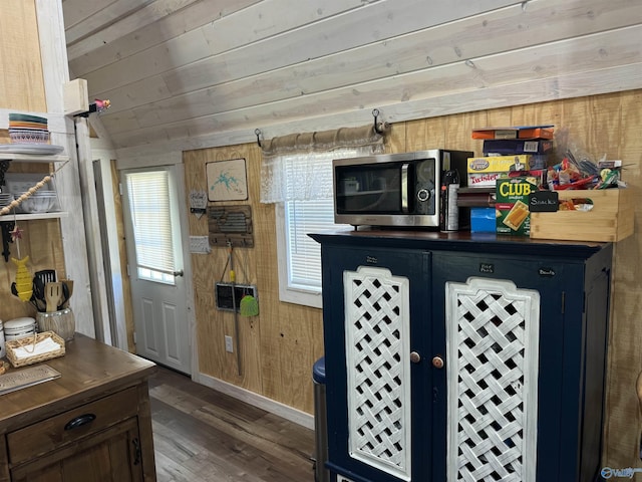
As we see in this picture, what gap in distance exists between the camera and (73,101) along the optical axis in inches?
80.8

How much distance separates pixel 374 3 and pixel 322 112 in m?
0.80

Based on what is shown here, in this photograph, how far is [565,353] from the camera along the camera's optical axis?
1488 millimetres

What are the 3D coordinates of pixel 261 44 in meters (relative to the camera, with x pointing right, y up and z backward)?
(-0.33, 1.07, -2.49)

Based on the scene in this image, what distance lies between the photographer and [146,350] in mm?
4547

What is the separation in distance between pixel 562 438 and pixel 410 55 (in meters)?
1.71

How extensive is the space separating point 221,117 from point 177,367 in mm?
2368

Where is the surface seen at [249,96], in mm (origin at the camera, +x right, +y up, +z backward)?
(-456, 916, -2893)

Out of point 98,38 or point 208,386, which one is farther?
point 208,386

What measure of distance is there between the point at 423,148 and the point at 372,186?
19.4 inches

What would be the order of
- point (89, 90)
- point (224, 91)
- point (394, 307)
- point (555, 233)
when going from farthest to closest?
point (89, 90) → point (224, 91) → point (394, 307) → point (555, 233)

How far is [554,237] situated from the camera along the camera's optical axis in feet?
5.06

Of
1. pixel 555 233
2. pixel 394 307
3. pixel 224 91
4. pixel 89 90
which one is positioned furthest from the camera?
pixel 89 90

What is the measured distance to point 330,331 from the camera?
2.08 m

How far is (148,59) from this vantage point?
302cm

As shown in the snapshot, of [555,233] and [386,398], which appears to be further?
[386,398]

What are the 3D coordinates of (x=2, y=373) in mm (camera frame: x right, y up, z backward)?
(-1184, -491, -1691)

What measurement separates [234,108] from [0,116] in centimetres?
143

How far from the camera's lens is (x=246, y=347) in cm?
356

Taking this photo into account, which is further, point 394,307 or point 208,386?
point 208,386

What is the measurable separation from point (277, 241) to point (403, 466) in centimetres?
171

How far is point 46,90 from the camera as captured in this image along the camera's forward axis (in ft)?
6.74

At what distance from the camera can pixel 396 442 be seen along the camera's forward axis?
1.93 m
